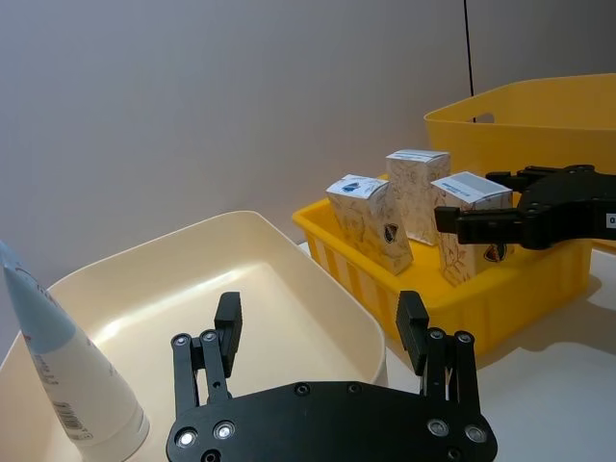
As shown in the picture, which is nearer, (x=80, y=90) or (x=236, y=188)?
(x=80, y=90)

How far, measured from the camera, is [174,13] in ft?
1.28

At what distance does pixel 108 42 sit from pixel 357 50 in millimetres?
287

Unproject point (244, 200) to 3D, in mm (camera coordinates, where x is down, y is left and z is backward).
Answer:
(-41, 79, -484)

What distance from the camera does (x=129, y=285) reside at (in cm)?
44.7

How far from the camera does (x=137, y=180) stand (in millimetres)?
427

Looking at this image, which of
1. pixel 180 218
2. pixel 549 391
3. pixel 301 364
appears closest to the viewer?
pixel 549 391

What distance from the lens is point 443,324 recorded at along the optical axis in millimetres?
244

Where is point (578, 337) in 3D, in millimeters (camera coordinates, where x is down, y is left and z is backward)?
(76, -198, -272)

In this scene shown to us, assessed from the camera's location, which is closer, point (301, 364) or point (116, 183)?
point (301, 364)

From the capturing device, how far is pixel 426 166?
384 mm

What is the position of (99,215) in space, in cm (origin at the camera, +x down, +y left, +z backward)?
(-2.0, 23.3, -42.2)

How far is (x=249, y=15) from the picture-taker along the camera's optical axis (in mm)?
419

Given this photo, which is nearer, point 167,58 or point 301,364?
point 301,364

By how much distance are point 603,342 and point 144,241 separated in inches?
17.65

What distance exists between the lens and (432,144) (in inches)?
19.58

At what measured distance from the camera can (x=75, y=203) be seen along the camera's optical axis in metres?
0.41

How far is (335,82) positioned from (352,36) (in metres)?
0.06

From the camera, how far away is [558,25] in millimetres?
595

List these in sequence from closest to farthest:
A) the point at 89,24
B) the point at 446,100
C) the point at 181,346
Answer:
1. the point at 181,346
2. the point at 89,24
3. the point at 446,100

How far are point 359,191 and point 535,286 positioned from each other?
163mm

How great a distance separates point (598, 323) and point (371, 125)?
1.145ft

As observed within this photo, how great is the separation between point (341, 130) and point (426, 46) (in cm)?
16.9
